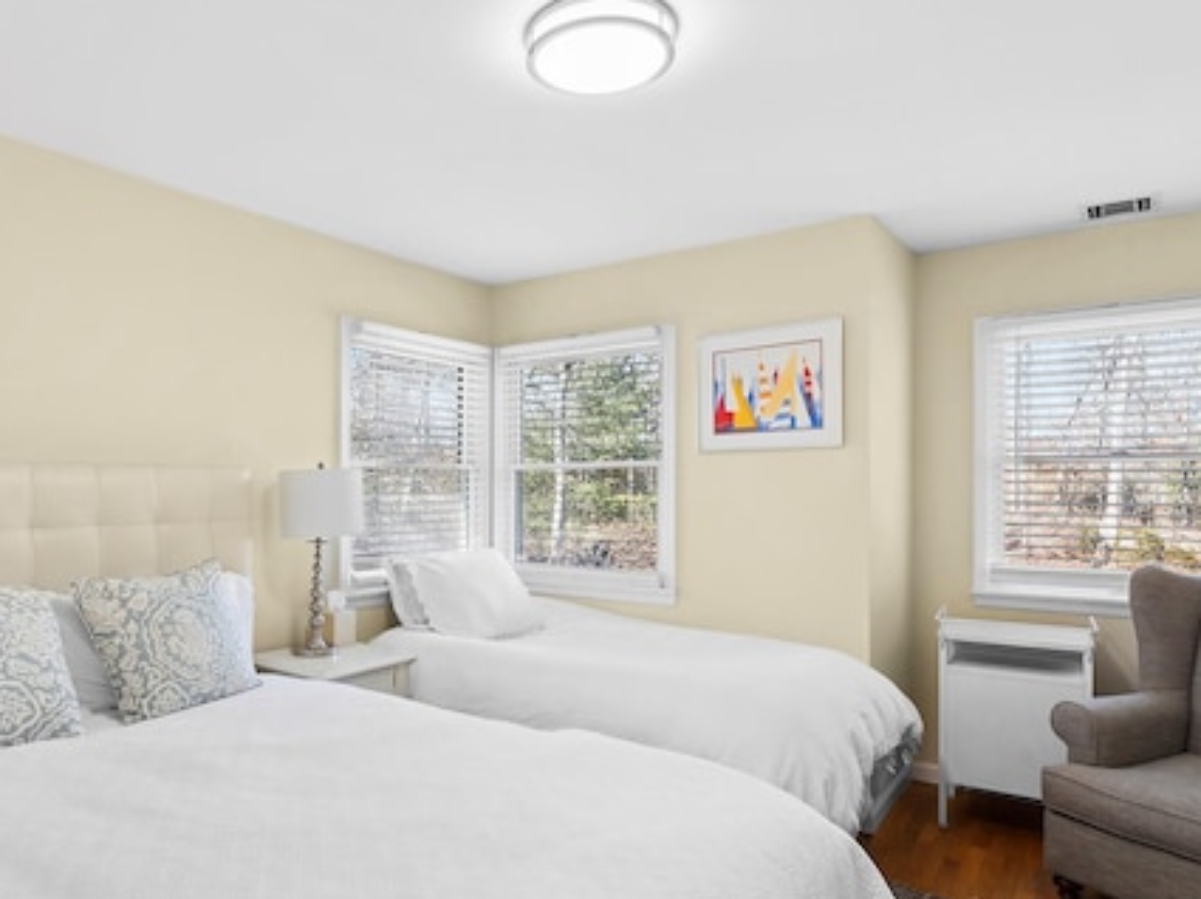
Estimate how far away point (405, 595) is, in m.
3.756
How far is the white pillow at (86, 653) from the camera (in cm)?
243.6
